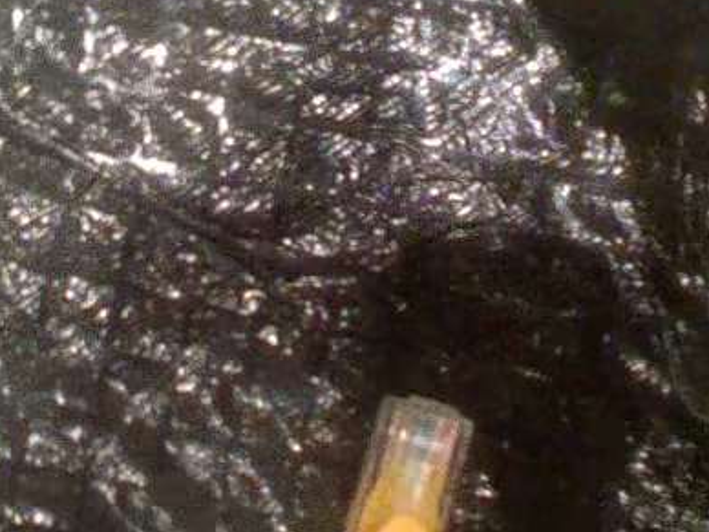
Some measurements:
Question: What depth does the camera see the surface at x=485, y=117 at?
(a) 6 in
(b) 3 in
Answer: (a)

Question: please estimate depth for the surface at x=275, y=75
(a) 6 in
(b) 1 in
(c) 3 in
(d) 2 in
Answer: (a)

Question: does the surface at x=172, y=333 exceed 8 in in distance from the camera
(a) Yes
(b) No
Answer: (b)

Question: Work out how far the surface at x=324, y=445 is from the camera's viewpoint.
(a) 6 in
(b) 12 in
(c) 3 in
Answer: (a)

